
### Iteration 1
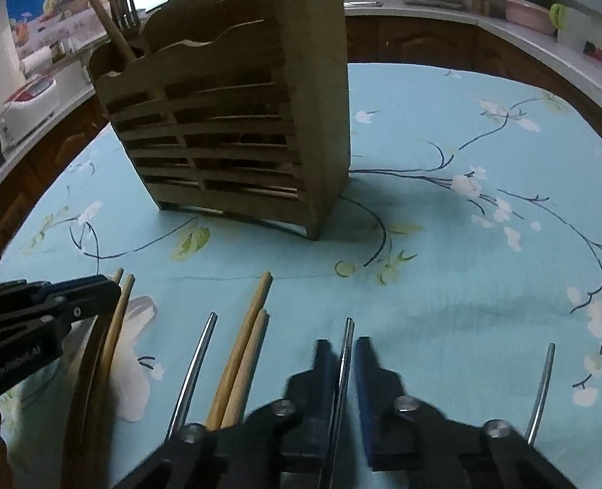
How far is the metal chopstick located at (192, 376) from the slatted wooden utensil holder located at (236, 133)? 11.7 centimetres

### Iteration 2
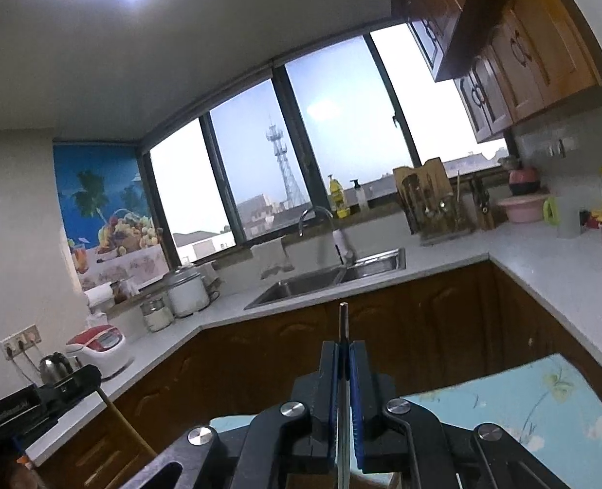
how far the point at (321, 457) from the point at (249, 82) 228.6 centimetres
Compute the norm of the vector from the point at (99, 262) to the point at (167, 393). 108.3 centimetres
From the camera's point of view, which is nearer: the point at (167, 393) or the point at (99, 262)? the point at (167, 393)

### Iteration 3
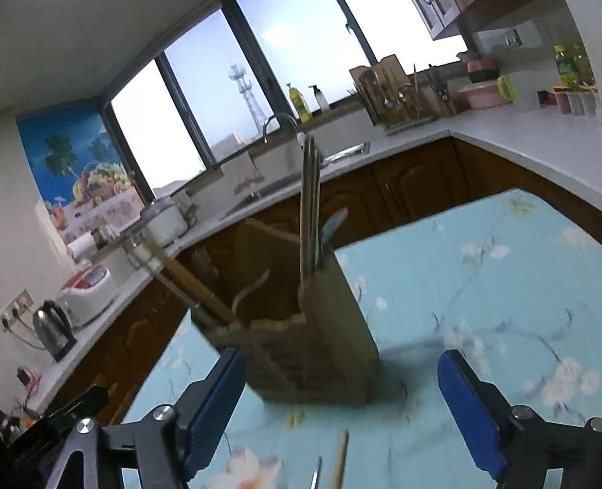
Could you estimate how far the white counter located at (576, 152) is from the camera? 35.9 centimetres
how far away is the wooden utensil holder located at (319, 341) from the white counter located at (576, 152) 56.8 centimetres
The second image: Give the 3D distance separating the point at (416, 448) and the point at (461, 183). 160.5 centimetres
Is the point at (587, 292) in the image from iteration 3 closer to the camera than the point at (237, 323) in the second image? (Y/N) Y
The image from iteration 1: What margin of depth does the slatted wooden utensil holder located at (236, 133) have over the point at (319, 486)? 4.9 centimetres
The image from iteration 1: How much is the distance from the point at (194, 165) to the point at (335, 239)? 9.4 centimetres
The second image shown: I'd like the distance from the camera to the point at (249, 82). 194.1 centimetres
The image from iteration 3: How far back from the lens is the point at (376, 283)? 42.6 centimetres
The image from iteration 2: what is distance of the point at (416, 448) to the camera 5.2 centimetres
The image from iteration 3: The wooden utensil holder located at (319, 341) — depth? 22.5 centimetres
